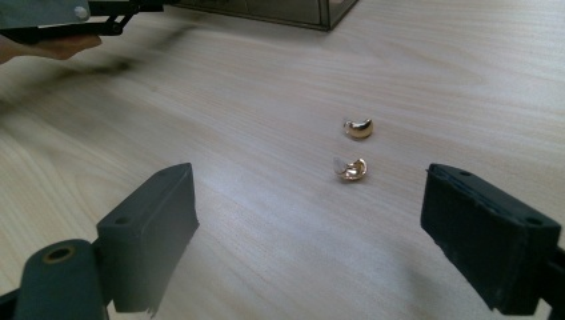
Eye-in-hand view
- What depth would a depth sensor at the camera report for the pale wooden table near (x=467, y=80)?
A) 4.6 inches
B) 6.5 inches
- B)
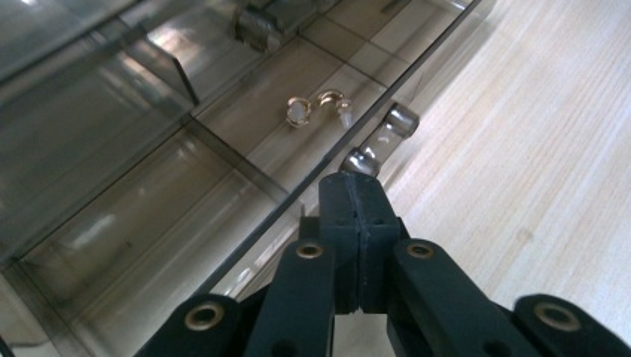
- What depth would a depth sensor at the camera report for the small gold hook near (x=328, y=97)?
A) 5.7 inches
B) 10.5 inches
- A)
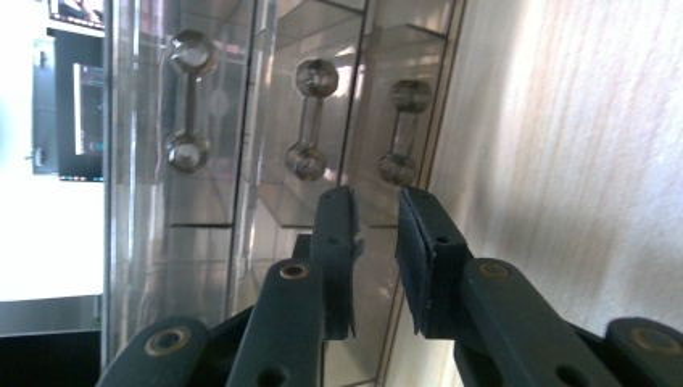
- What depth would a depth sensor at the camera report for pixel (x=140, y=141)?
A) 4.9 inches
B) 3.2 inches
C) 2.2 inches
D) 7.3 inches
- B)
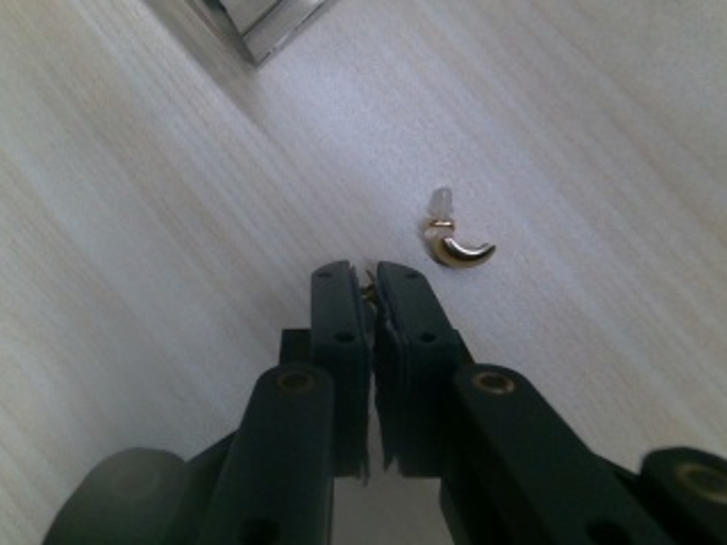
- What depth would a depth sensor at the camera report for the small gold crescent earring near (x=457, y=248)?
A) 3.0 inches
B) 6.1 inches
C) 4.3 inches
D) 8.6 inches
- C)
